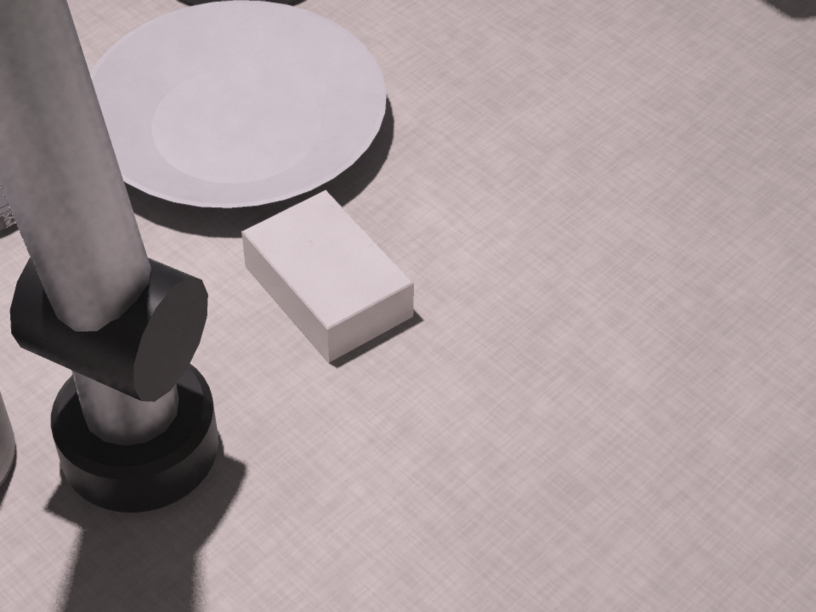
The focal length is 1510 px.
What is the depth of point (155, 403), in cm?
65.4
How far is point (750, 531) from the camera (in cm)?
68.3
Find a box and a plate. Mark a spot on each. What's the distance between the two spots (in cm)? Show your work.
Box: at (328, 274), depth ≈ 74.3 cm
Plate: at (238, 103), depth ≈ 85.6 cm
Offset in the image plane ≈ 11.5 cm
Depth offset = 85.6 − 74.3 = 11.3 cm
Distance = √(offset in the image plane² + depth offset²) = √(11.5² + 11.3²) = 16.1 cm
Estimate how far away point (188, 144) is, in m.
0.83
